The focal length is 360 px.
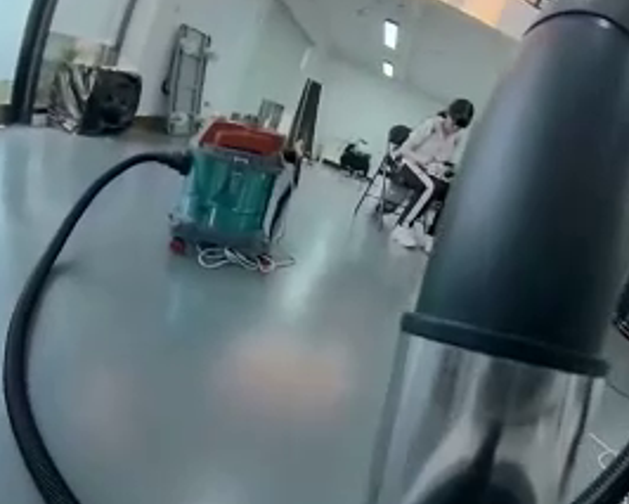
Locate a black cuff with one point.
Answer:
[575,145]

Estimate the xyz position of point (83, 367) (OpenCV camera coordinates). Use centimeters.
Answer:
(-44.7, 19.0, 63.8)

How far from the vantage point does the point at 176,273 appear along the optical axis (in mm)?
1100

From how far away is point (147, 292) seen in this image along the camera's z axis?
0.957 metres

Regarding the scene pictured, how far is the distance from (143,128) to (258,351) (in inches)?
147.08

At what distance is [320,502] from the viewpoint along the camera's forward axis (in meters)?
0.487

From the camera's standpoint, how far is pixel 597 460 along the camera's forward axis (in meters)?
0.722

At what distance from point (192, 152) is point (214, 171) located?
0.348 ft

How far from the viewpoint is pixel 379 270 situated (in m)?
1.767

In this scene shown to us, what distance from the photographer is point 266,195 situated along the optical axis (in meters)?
1.320

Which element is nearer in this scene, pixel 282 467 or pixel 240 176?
pixel 282 467

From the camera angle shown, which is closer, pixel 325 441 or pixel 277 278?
pixel 325 441

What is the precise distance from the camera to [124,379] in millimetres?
644

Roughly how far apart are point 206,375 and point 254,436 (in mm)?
184

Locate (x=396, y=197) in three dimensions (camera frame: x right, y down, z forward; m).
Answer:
(0.623, -0.444, 2.848)

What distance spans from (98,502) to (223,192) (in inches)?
38.37

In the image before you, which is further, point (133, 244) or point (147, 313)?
point (133, 244)

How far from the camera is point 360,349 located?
0.997m
